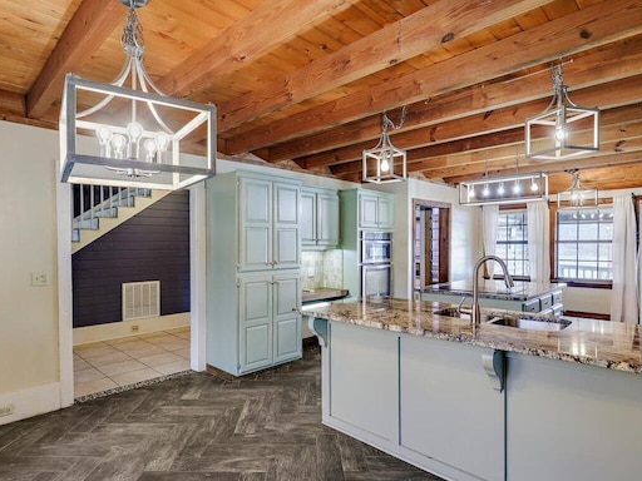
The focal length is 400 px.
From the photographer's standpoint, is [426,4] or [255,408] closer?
[426,4]

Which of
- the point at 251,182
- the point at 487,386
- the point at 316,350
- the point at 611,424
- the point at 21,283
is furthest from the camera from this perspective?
the point at 316,350

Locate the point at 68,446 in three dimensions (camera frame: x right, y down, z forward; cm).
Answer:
(-182, 149, 274)

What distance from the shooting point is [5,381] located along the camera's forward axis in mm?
3081

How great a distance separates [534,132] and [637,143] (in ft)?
4.37

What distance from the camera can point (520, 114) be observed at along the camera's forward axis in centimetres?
382

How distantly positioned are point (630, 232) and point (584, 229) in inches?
29.2

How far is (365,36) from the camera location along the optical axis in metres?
2.51

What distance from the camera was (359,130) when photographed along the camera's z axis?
435 centimetres

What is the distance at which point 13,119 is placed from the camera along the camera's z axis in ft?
10.3

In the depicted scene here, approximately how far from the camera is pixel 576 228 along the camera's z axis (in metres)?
7.84

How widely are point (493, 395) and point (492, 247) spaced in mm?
6441

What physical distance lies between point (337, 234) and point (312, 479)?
3.55m

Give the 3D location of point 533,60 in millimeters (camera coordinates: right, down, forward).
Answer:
(1245, -1059, 2475)

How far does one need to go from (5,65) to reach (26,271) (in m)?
1.59

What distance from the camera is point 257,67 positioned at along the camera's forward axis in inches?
116

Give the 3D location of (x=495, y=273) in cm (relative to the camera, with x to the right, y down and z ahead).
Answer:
(337, 65, 801)

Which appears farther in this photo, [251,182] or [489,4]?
[251,182]

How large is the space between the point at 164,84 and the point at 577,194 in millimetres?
5403

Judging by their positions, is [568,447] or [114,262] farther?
[114,262]

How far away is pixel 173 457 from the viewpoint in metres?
2.65

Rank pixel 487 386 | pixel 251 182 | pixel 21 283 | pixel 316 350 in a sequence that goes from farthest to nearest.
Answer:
pixel 316 350
pixel 251 182
pixel 21 283
pixel 487 386

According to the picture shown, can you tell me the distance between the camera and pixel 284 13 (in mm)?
2014
